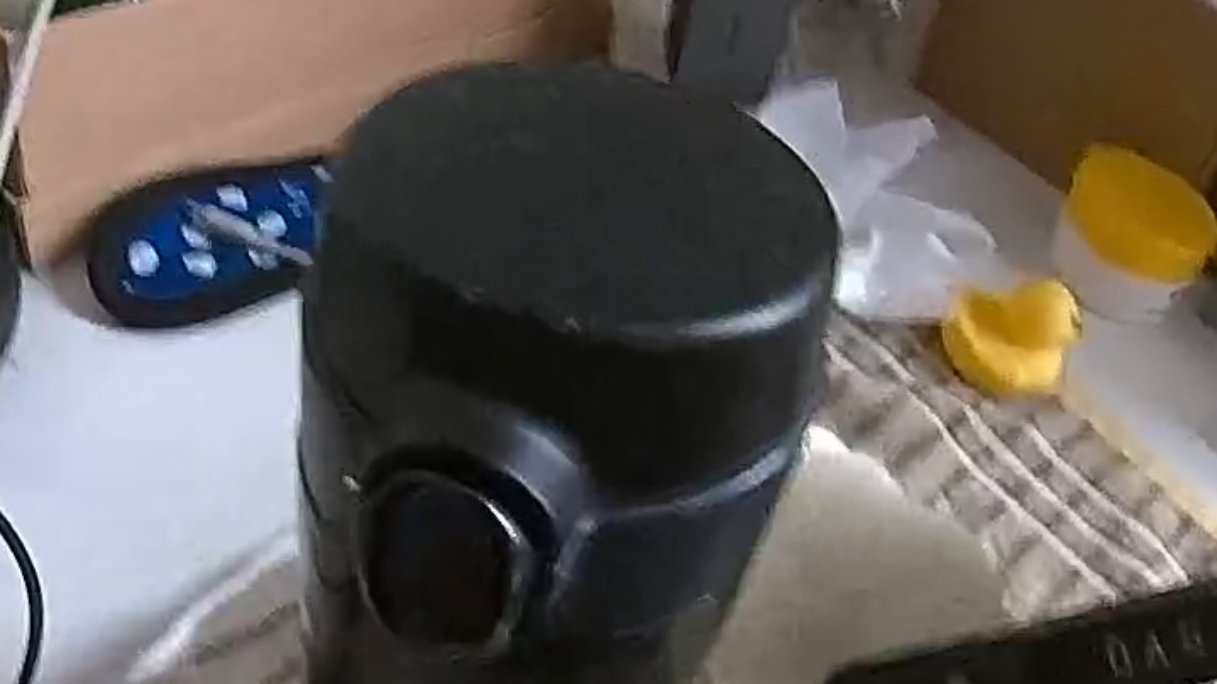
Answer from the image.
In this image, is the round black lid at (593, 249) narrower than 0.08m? Yes
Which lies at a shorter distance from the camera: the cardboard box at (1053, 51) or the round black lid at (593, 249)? The round black lid, by the look of it.
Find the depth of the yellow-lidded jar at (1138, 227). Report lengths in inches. I'd say 17.8in.
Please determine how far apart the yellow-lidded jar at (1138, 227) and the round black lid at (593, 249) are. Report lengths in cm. They're about 42.1cm apart.
